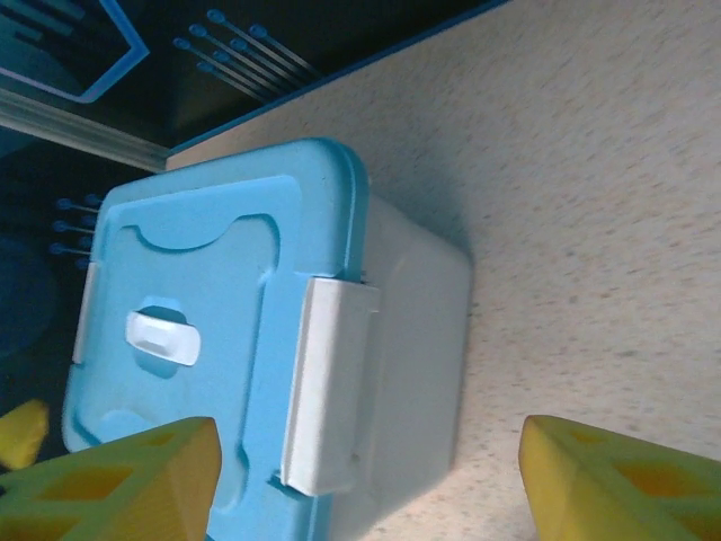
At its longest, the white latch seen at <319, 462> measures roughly 9.2 cm.
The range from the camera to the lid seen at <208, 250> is 27.1 cm.
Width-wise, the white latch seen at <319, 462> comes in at 3.1 cm.
